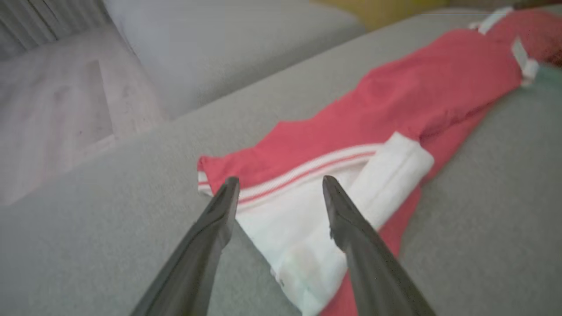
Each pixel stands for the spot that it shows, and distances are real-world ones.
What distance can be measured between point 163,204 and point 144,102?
112.4 cm

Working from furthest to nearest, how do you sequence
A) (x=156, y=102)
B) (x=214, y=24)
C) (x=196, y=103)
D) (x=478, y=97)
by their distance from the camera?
(x=156, y=102) > (x=214, y=24) > (x=196, y=103) > (x=478, y=97)

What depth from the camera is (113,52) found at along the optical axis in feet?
5.490

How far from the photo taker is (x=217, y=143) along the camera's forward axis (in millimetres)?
242

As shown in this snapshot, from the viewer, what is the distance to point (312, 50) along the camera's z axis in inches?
20.63

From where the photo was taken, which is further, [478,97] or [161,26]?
[161,26]

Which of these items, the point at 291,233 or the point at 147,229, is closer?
the point at 291,233

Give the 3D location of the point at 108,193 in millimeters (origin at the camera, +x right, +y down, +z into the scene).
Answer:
(-180, 27, 220)

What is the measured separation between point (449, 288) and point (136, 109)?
1.280m

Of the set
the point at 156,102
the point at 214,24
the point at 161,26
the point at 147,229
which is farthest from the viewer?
the point at 156,102

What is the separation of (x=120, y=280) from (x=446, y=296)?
0.746 ft

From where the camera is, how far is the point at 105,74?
1379 millimetres

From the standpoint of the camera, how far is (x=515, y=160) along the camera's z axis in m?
0.183

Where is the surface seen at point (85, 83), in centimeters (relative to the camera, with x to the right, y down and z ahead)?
(-127.0, -55.0, 134.2)

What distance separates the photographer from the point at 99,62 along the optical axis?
5.135 ft

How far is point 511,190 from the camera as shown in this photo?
0.168m

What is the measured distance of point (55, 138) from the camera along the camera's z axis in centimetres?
96.5

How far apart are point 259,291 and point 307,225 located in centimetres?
5.4

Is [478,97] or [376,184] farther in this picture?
[478,97]

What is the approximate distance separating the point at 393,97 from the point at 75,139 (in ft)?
4.191

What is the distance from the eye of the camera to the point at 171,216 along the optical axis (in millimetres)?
187

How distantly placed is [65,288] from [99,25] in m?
3.415

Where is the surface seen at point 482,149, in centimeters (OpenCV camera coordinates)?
(18.8, -1.6, 19.2)
